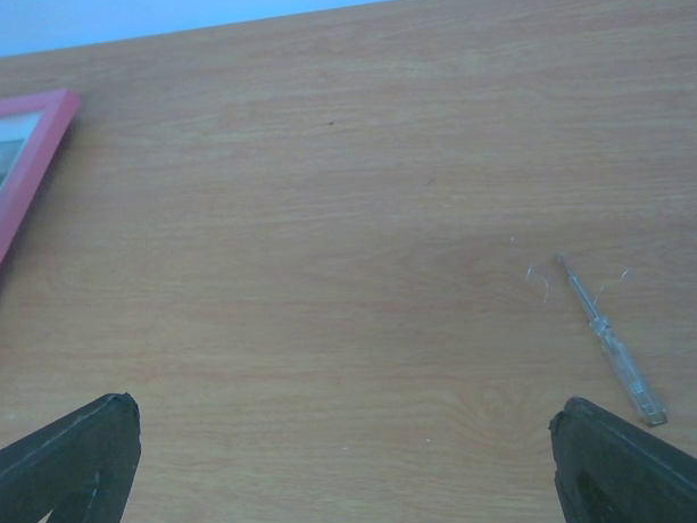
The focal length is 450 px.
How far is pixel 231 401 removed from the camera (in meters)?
0.34

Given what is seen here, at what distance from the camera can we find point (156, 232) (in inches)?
17.10

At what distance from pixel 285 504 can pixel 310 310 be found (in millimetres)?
141

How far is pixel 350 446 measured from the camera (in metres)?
0.31

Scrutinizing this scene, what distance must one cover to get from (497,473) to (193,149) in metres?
0.42

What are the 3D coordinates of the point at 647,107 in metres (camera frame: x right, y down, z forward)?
(0.267, -0.138, 0.399)

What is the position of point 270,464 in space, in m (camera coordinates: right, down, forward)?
(-0.056, 0.144, 0.314)

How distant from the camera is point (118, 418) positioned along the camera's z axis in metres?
0.09

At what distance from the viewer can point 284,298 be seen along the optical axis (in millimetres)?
375

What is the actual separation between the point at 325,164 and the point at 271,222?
7.9 cm

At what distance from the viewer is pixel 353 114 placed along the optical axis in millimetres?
461

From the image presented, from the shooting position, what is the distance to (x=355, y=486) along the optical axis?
29.8 cm

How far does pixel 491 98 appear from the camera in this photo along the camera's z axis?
0.44 metres

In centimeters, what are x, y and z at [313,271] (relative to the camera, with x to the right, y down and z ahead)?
(-3.0, 0.8, 38.2)

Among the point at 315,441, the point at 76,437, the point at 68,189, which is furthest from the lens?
the point at 68,189

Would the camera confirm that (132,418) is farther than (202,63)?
No

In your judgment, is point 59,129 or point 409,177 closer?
point 409,177

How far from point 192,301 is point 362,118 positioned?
244 mm

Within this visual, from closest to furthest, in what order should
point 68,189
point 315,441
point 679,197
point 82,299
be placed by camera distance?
point 315,441 → point 679,197 → point 82,299 → point 68,189

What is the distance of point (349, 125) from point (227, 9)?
0.885 feet

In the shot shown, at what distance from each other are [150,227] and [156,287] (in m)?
0.07

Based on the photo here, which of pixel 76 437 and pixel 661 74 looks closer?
pixel 76 437

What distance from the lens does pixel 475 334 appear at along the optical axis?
13.06 inches
